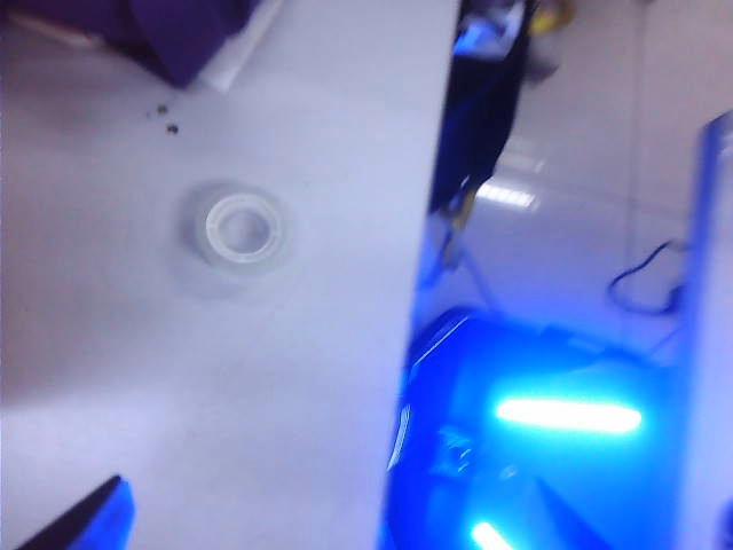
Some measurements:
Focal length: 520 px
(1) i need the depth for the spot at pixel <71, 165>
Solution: 26.4 cm.
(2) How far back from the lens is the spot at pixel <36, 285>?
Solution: Close to 25.1 cm.
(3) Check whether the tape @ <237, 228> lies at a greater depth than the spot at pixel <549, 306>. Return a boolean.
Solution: False
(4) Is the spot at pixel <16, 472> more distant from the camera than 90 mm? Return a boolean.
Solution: True
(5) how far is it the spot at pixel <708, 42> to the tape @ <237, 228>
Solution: ~144.9 cm
